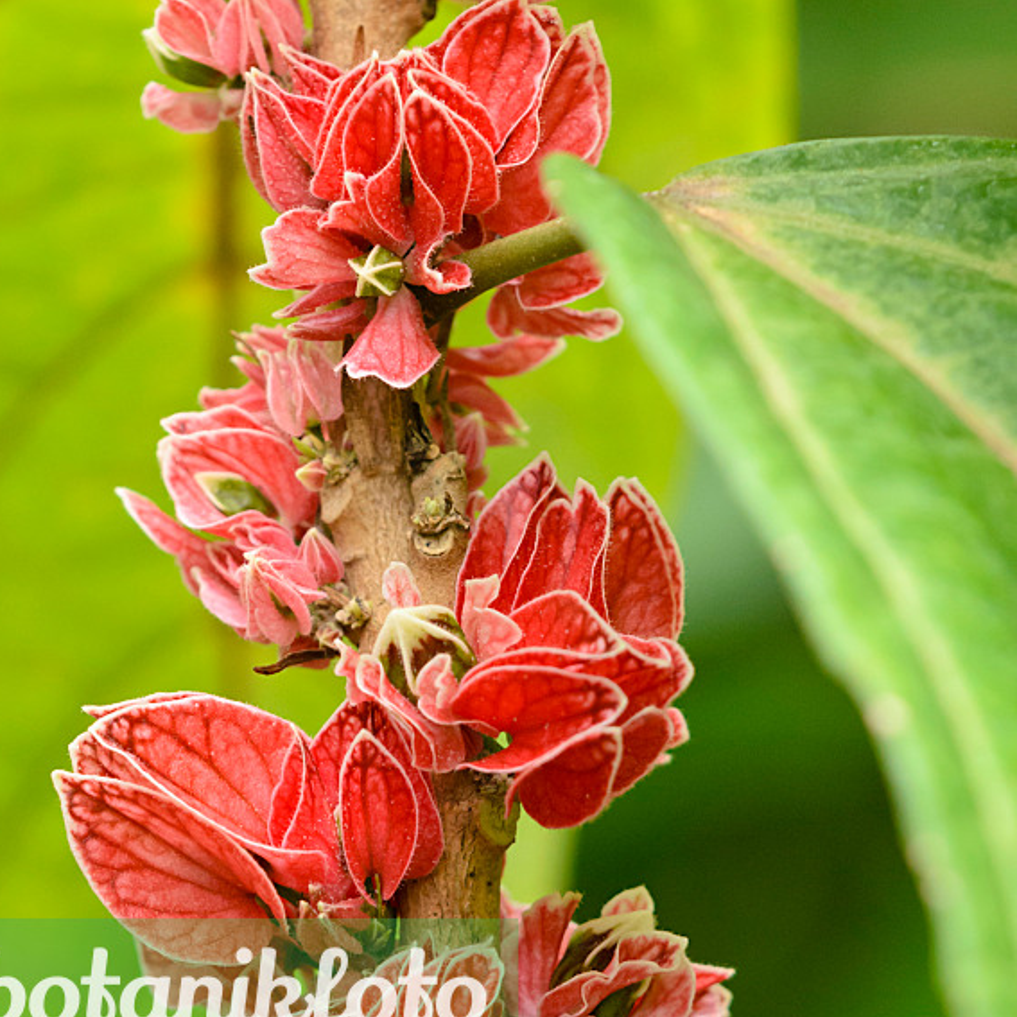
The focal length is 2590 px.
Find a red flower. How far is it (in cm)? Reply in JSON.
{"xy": [420, 176], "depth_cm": 22.0}
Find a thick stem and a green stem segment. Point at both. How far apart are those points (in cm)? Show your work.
Thick stem: at (381, 408), depth ≈ 23.4 cm
Green stem segment: at (517, 255), depth ≈ 22.5 cm
Offset across the image ≈ 1.7 cm
Depth offset = 23.4 − 22.5 = 0.9 cm
Distance = √(offset across the image² + depth offset²) = √(1.7² + 0.9²) = 1.9 cm
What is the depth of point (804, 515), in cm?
17.7
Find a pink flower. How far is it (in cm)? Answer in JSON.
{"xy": [243, 815], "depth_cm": 22.8}
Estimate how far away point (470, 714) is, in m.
0.22
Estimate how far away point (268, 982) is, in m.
0.23
